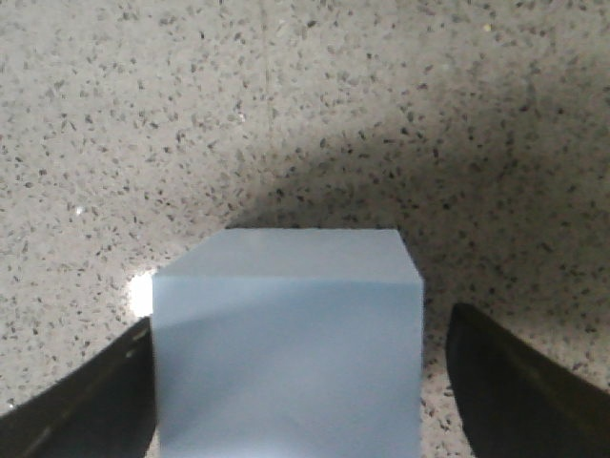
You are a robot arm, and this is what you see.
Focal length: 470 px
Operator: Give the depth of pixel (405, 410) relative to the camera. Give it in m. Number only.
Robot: 0.102
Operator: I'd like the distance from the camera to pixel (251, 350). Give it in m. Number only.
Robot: 0.104
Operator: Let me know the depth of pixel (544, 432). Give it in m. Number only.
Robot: 0.074
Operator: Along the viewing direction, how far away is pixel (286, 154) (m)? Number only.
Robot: 0.157
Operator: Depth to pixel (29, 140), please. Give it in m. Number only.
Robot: 0.167
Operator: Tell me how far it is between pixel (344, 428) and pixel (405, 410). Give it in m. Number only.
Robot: 0.014
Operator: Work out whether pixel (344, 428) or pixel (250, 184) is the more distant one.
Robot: pixel (250, 184)
